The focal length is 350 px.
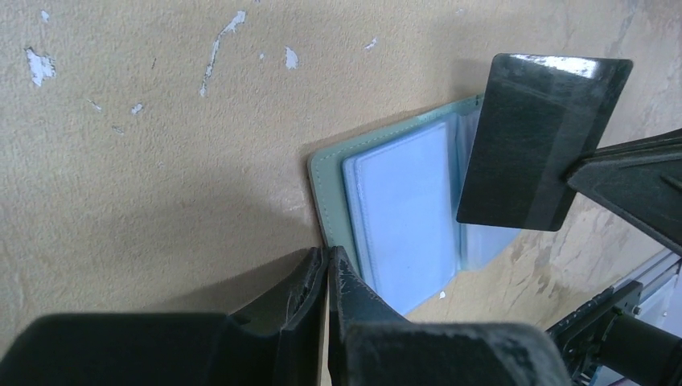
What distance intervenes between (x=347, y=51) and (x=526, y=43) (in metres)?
0.125

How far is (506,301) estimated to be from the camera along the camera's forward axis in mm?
266

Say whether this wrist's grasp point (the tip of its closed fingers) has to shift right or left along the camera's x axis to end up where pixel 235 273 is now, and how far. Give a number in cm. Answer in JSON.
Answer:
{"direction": "left", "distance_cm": 3.5}

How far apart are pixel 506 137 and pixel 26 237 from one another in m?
0.176

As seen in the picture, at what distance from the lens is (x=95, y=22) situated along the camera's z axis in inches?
3.62

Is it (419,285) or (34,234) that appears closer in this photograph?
(34,234)

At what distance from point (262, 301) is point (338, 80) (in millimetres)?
90

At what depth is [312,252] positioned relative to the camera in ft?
0.429

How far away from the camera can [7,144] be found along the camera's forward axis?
88 millimetres

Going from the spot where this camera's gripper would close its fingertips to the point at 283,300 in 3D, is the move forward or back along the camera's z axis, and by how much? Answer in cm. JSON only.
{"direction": "back", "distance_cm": 6.3}

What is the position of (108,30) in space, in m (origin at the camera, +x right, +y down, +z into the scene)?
(-0.065, -0.045, 0.094)

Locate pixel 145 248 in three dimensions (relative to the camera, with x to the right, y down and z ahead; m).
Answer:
(-0.066, 0.017, 0.113)

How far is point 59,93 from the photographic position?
9.1 cm

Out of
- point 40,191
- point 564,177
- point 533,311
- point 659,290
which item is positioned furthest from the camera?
point 659,290

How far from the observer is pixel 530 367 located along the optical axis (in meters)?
0.030

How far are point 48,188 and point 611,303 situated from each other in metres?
0.502

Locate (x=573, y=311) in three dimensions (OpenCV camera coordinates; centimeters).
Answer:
(23.5, 11.9, 35.5)

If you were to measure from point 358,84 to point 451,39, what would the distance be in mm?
58

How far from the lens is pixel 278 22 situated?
11.8cm

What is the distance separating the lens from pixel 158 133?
10.7 cm

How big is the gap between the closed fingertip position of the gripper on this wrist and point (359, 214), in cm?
2.2

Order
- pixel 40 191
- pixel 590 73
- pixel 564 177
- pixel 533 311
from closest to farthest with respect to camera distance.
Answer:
pixel 40 191 < pixel 590 73 < pixel 564 177 < pixel 533 311

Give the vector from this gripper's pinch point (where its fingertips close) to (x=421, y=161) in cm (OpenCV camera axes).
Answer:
(4.2, -4.1, 1.1)

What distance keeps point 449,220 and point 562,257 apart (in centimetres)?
18.8

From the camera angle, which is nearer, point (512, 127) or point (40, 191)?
point (40, 191)

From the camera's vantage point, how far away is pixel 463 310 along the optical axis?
0.234 metres

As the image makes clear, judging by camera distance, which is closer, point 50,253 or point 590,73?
point 50,253
